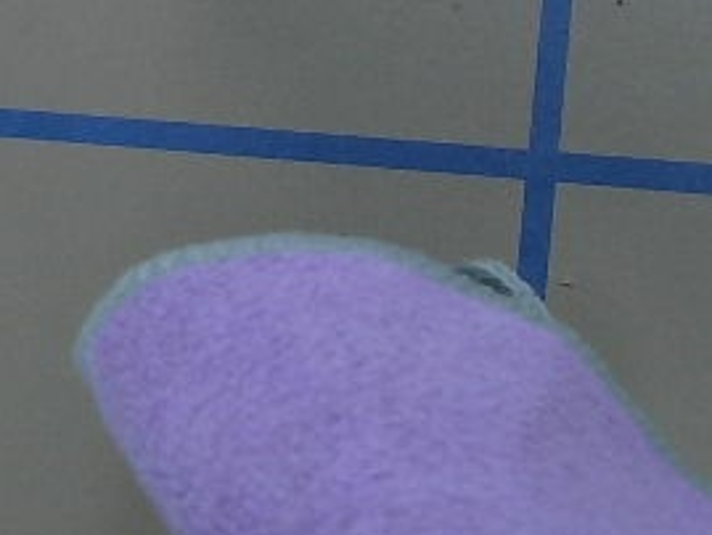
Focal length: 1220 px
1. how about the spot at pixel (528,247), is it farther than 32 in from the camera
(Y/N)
N
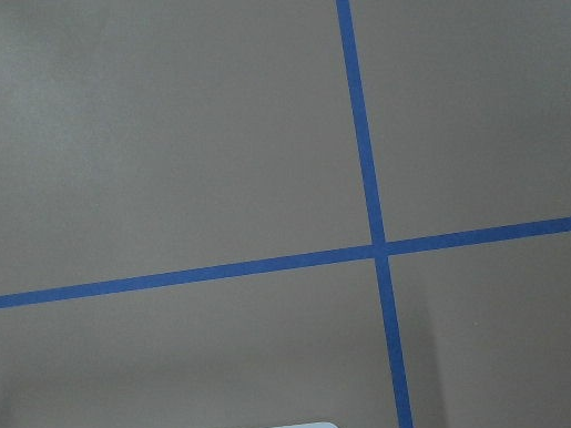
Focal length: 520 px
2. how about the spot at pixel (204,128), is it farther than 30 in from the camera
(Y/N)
N
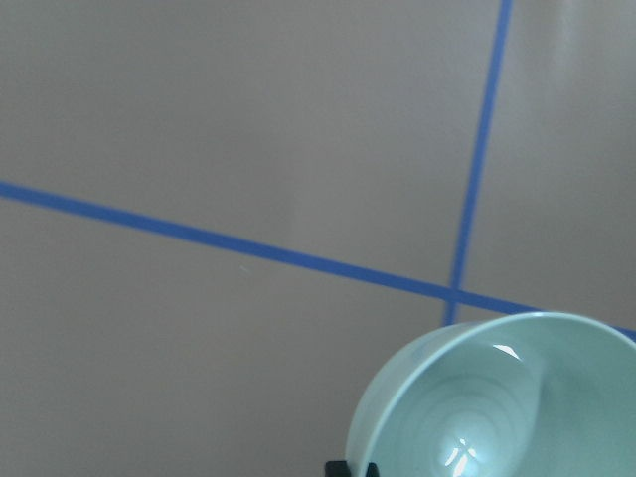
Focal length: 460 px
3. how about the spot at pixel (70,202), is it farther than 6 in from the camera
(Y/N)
Y
